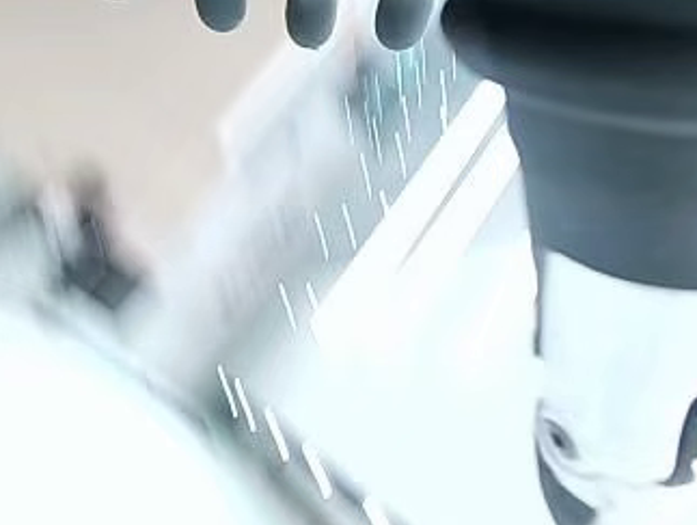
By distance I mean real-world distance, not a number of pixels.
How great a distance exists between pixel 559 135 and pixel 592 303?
0.024 meters

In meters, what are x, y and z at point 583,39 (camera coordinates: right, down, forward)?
(0.021, -0.021, 0.063)

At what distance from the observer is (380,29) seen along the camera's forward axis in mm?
174

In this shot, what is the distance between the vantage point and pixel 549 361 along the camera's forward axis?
100 mm

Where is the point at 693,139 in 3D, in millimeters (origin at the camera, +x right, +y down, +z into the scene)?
(32, -12, 66)

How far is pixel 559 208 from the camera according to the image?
81 millimetres

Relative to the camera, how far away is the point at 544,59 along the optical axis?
6.6 centimetres

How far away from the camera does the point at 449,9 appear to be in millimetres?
73

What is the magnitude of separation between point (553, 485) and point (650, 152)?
7.9 cm

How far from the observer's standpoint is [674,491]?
10.8 centimetres

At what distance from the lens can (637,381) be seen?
0.090 meters

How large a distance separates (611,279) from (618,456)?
0.118 feet

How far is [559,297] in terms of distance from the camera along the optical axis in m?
0.090

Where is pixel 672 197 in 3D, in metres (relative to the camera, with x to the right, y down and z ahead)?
(0.031, -0.007, 0.070)

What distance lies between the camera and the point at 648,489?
0.109 metres
